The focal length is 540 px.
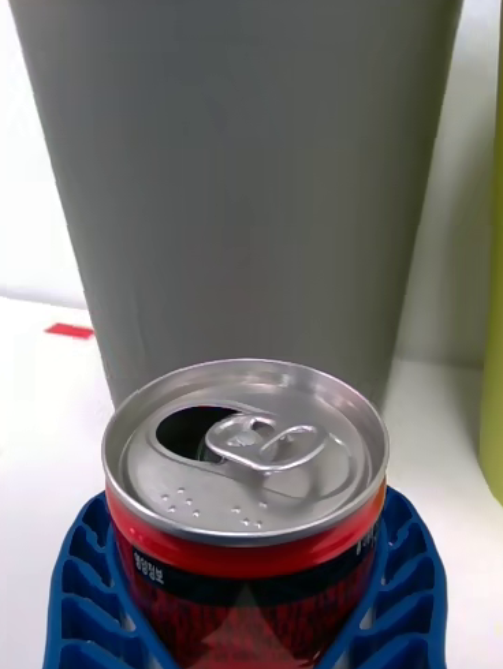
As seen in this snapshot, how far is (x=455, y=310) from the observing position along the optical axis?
1.221ft

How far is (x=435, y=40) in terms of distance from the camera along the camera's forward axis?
0.190m

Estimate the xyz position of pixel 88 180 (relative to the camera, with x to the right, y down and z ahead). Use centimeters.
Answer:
(-6.4, -6.0, 20.6)

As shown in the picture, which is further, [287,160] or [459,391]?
[459,391]

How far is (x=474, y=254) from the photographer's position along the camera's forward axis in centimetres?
35.3

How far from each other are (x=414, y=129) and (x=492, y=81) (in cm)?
14.5

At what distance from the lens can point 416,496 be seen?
265 mm

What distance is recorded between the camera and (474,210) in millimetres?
341

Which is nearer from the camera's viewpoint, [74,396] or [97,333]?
[97,333]

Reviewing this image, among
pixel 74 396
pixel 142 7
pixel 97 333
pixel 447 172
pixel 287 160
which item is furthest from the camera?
pixel 74 396

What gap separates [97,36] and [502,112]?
6.00 inches

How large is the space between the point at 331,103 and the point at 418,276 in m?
0.216

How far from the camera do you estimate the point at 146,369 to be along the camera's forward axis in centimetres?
24.6

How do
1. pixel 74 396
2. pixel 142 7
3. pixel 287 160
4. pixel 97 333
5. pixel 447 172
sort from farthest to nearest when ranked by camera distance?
pixel 74 396 → pixel 447 172 → pixel 97 333 → pixel 287 160 → pixel 142 7

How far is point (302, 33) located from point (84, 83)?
7.7 cm

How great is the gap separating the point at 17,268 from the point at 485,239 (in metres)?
0.412

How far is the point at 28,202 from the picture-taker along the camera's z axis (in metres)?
0.468

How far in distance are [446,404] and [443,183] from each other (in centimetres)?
14.1

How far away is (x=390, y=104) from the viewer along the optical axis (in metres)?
0.187

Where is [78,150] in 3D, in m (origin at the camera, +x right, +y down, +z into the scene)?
(-0.066, -0.070, 0.201)

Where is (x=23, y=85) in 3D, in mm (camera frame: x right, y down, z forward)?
(-180, -198, 412)

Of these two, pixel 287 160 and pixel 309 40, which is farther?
pixel 287 160

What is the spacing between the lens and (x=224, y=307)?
0.214 m
